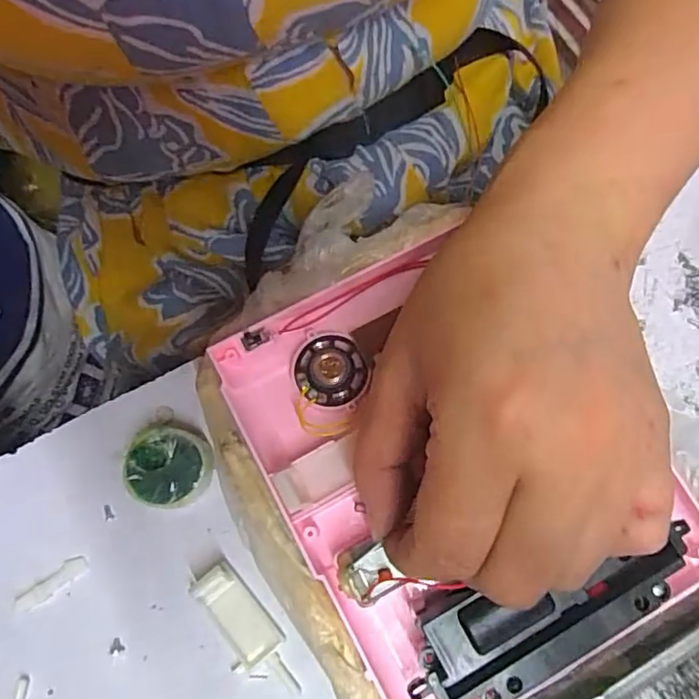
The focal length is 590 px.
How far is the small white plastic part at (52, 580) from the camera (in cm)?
24.3
